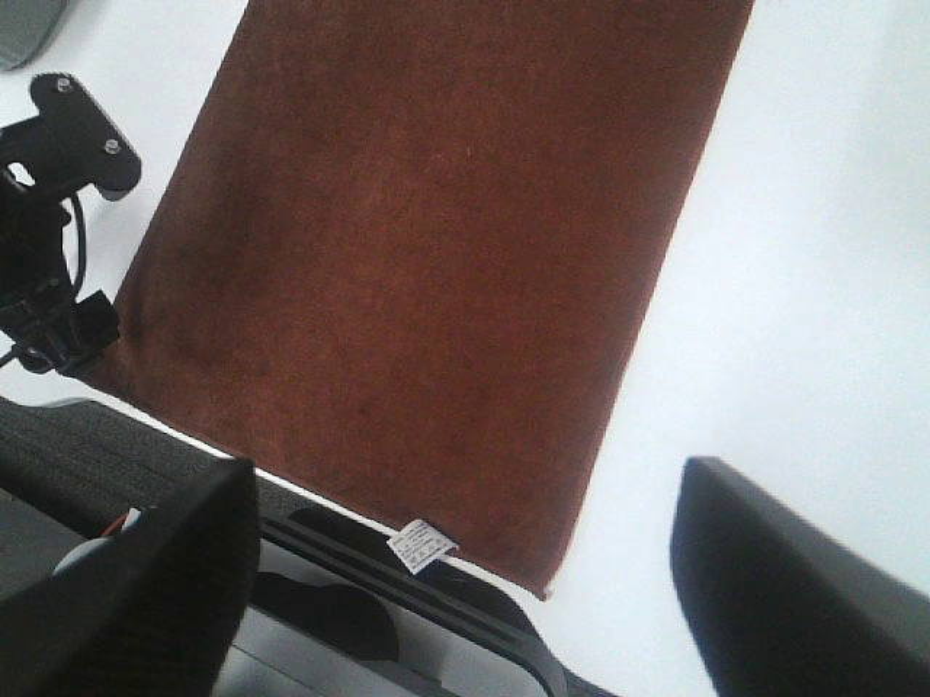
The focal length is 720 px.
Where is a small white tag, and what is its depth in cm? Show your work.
Pixel: (420, 543)
Endpoints: (400, 559), (438, 530)
Apparent size = √((438 - 400)² + (559 - 530)²) = 48 px
True size ≈ 2.7 cm
Distance = focal length × true size / apparent size = 720 × 2.7 / 48 = 40.5 cm
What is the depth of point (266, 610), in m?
0.718
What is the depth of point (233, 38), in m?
0.528
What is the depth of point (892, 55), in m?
0.420
